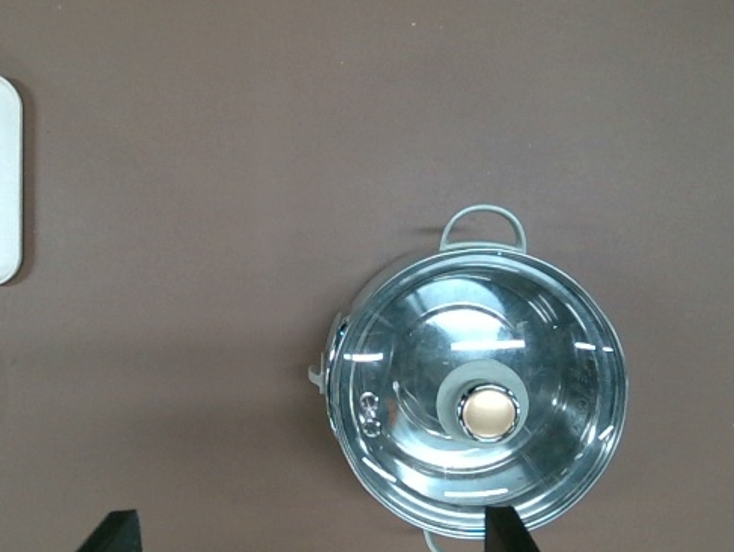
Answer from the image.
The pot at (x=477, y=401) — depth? Around 41.6 centimetres.
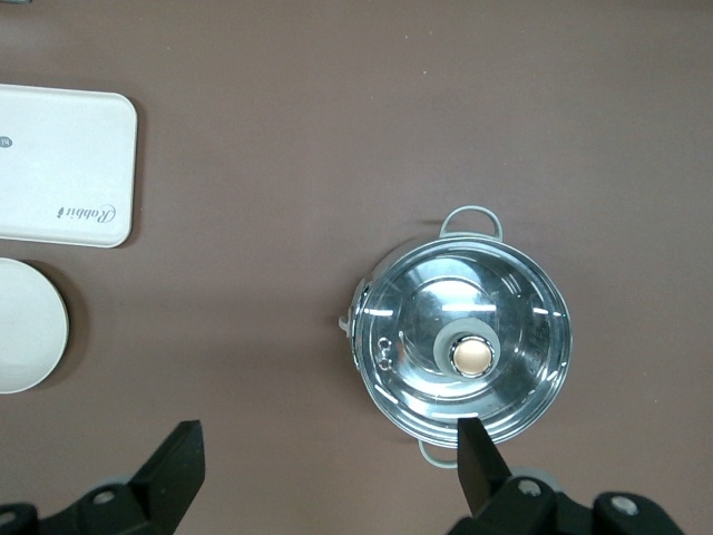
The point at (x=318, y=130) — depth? Around 60.5 centimetres.
